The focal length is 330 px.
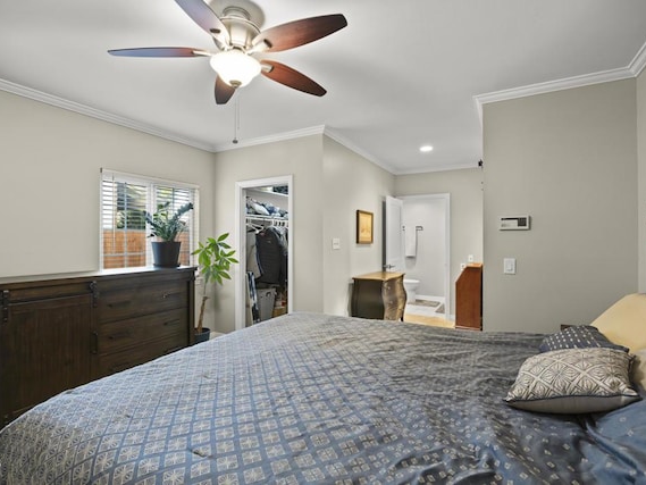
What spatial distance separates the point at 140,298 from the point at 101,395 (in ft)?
6.59

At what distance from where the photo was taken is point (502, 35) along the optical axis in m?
2.03

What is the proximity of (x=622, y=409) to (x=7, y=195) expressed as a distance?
3.77 meters

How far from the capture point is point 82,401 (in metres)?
1.13

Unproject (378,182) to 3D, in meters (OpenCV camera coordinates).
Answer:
(0.87, -0.94, 5.26)

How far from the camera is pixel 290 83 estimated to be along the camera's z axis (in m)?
2.06

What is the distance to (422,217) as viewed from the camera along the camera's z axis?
24.6 ft

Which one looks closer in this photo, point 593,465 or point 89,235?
point 593,465

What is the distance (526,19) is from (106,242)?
3.79m

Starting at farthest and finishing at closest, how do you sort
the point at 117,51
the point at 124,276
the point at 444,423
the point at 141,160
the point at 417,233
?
the point at 417,233, the point at 141,160, the point at 124,276, the point at 117,51, the point at 444,423

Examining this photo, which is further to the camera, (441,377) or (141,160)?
(141,160)

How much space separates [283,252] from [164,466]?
3741 mm

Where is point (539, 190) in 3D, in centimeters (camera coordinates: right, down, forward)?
(173, -42, 270)

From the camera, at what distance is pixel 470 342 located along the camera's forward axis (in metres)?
1.86

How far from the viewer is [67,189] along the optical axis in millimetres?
2924

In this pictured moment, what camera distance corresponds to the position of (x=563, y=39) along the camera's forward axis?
2.06 metres

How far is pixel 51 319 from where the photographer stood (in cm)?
237

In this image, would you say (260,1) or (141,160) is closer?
(260,1)

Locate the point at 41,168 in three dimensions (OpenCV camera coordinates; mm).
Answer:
(-2360, -619, 2748)

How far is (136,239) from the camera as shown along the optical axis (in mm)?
3573

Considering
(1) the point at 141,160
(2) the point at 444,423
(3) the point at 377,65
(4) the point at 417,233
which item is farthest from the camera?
(4) the point at 417,233

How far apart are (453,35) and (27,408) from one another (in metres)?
3.70

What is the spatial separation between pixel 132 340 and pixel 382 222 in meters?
3.80
